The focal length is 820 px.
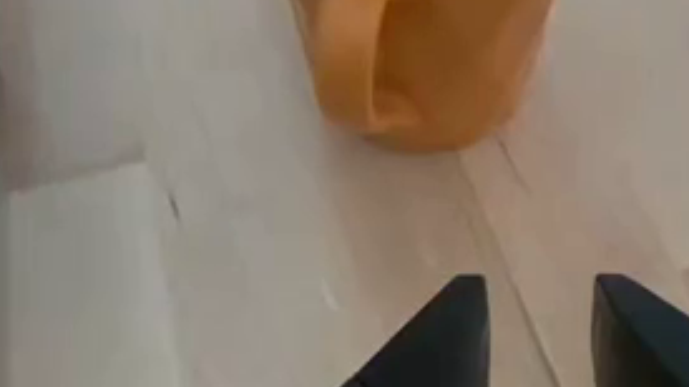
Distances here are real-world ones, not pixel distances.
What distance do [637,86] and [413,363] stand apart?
215 millimetres

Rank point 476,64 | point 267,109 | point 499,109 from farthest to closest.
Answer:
point 267,109 → point 499,109 → point 476,64

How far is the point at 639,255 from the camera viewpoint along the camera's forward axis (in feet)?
0.746

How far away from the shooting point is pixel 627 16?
283mm

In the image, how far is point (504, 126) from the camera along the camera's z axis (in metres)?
0.257

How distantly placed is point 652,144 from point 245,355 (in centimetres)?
13.9

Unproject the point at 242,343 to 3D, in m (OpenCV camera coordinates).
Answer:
(-0.025, 0.039, 0.222)

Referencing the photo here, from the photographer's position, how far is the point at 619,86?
26.4 centimetres

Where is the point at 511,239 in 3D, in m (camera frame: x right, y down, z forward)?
(0.049, 0.014, 0.233)

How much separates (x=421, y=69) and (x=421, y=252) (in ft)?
0.175

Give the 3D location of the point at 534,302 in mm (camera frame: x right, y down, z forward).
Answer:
(53, 30, 222)

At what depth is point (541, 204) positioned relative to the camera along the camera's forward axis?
23.9 cm

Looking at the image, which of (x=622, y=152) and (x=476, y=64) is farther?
(x=622, y=152)

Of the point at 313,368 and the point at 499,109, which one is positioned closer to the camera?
the point at 313,368

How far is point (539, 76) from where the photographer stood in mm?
268

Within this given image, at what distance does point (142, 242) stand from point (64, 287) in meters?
0.023

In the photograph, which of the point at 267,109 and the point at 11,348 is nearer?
the point at 11,348

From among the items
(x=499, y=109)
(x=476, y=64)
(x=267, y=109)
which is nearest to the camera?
(x=476, y=64)

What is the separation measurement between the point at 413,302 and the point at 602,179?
0.235ft

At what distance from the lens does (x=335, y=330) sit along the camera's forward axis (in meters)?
0.222

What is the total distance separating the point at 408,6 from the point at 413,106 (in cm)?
4.1

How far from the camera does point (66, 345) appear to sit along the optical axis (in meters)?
0.226

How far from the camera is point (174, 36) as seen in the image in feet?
0.945
